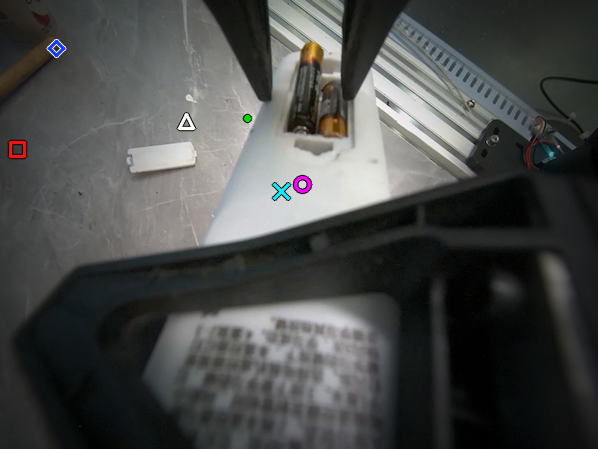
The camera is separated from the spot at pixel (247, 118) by 11 inches.
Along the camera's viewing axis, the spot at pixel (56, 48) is 11 inches out.
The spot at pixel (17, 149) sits 10 inches from the camera.
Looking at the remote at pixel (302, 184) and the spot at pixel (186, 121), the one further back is the spot at pixel (186, 121).
